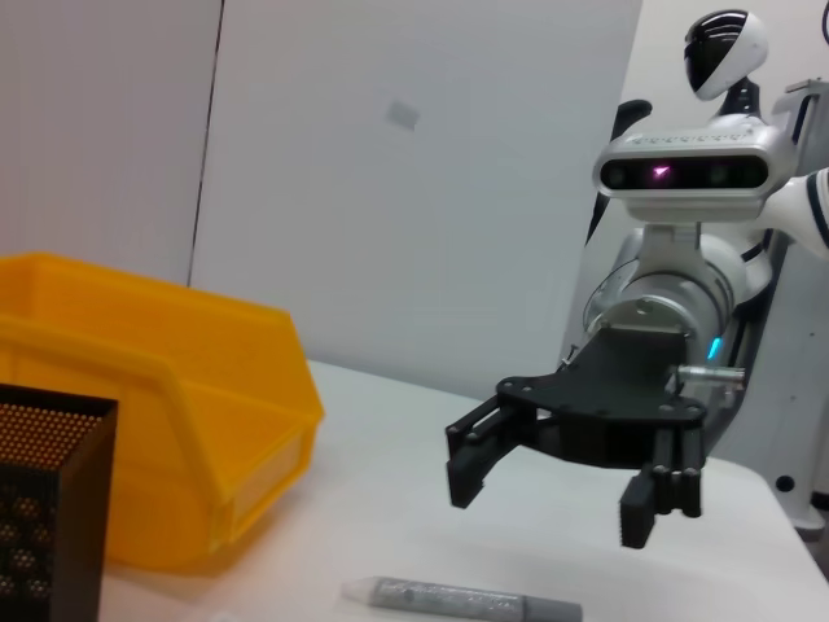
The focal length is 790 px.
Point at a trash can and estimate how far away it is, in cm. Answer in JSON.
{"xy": [156, 416], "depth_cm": 38.0}
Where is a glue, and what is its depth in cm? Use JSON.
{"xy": [460, 598], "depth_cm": 42.2}
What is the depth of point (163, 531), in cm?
39.8
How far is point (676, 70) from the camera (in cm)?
228.6
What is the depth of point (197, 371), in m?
0.51
